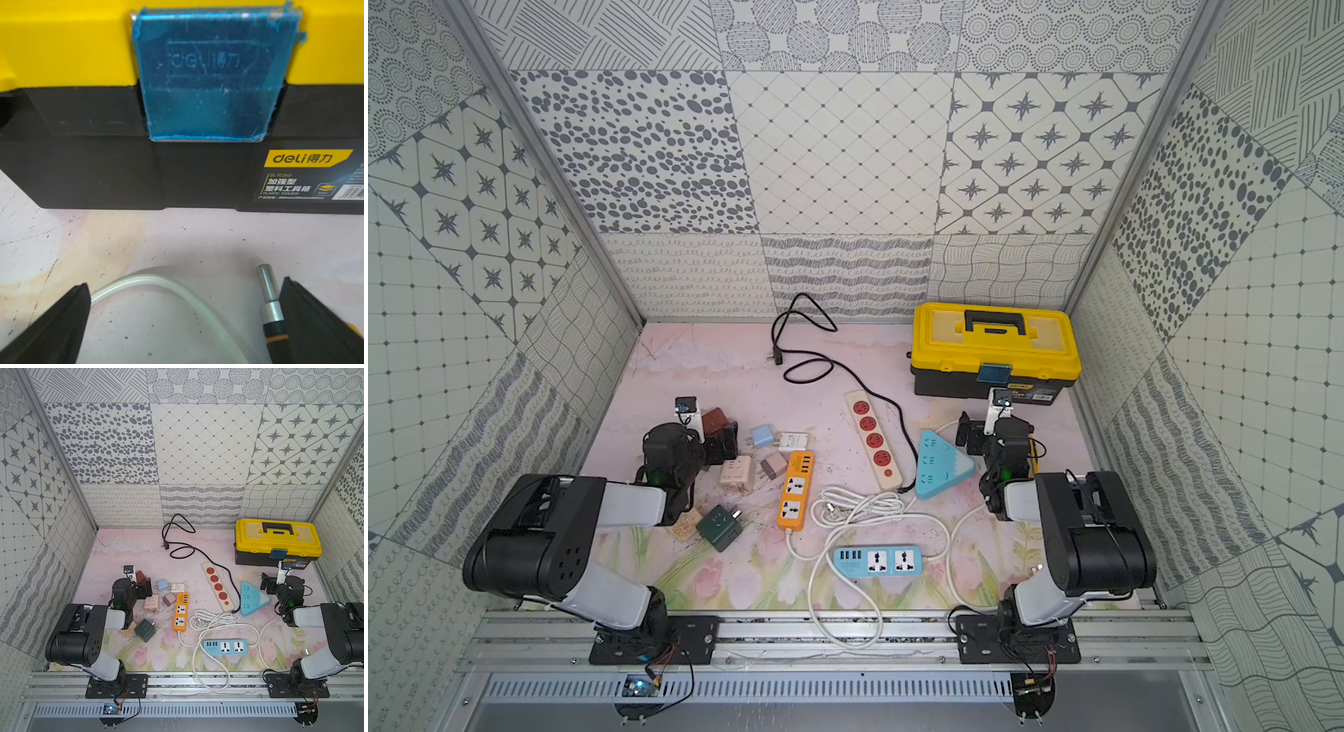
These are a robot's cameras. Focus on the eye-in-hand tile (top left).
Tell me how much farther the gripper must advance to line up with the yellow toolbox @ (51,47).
4 centimeters ahead.
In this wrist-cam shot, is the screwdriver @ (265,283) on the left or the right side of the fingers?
It's right for the screwdriver @ (265,283).
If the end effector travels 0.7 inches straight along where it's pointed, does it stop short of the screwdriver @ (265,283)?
Yep
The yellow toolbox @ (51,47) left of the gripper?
Yep
